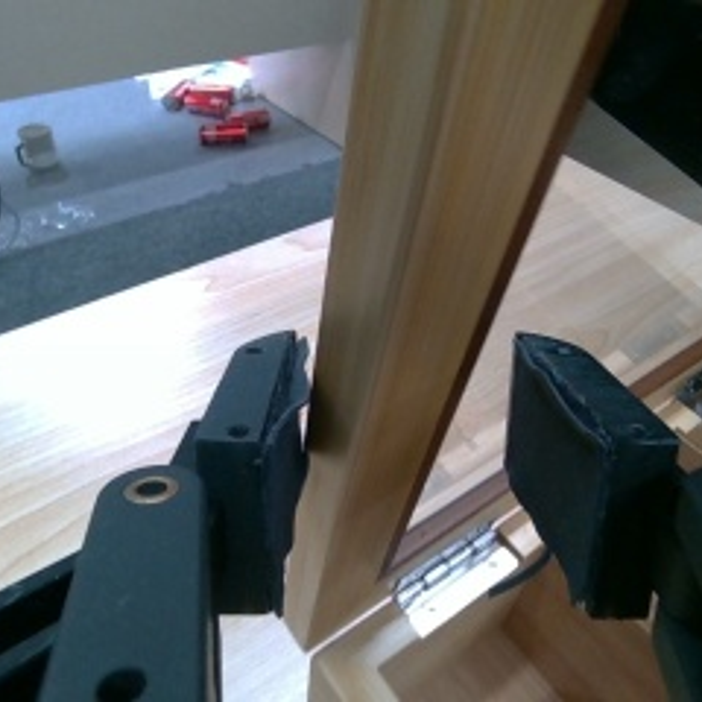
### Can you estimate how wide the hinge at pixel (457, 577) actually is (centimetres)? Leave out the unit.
1.5

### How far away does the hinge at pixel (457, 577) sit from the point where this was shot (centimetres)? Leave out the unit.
18.1

